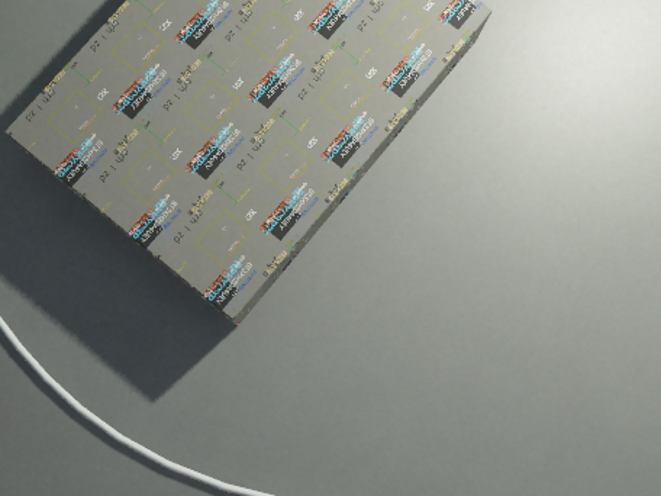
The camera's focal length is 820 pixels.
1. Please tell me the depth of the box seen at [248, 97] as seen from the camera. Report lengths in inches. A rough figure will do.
22 in.
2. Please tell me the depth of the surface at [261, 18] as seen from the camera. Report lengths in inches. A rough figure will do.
23 in.
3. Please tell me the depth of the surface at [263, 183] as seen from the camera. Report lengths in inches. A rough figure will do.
22 in.
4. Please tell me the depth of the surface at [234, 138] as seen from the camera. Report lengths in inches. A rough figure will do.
22 in.
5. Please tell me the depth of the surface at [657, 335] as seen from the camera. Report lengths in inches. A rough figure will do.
24 in.
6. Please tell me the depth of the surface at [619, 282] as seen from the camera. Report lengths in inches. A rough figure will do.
24 in.
